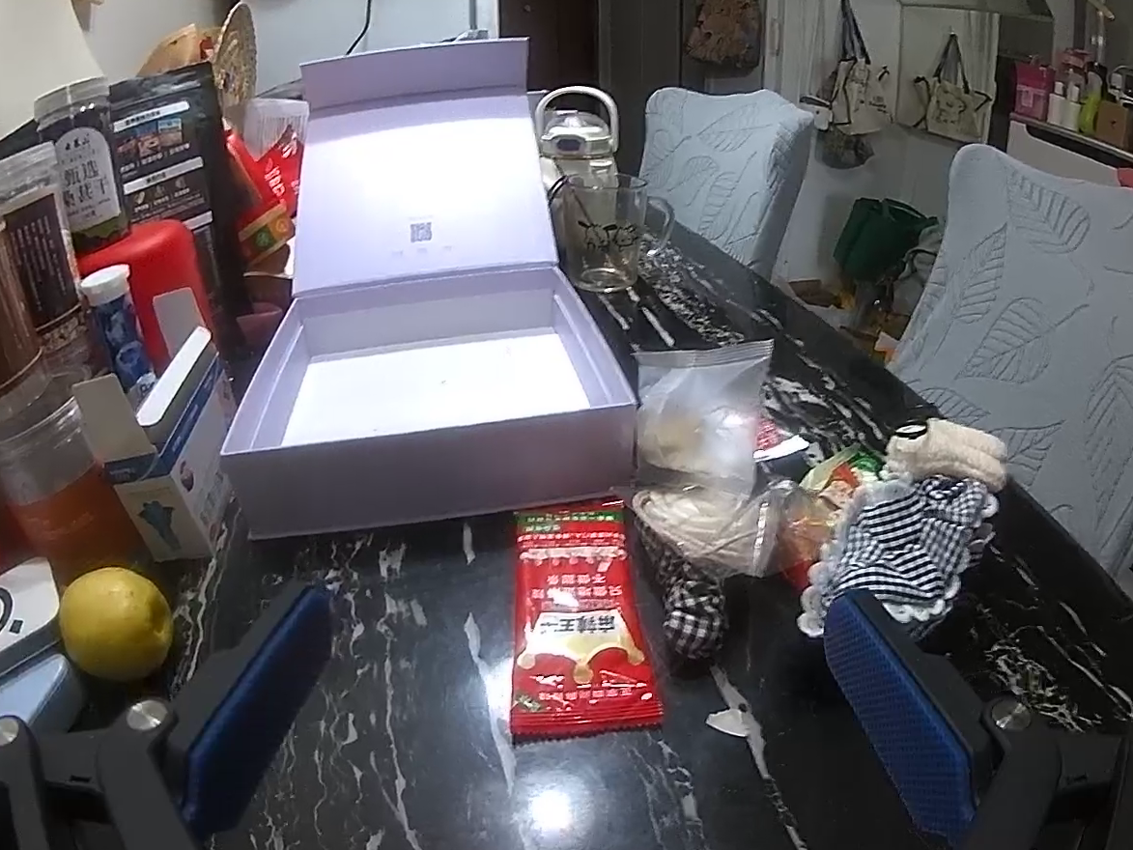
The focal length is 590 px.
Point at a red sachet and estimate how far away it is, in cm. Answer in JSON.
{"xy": [582, 671], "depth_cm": 22.7}
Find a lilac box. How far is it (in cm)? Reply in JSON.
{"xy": [438, 375], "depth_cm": 44.4}
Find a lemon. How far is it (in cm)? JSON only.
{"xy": [116, 618], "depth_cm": 19.1}
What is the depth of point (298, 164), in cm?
56.4
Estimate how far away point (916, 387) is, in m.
0.64
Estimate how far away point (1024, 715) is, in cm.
5.9
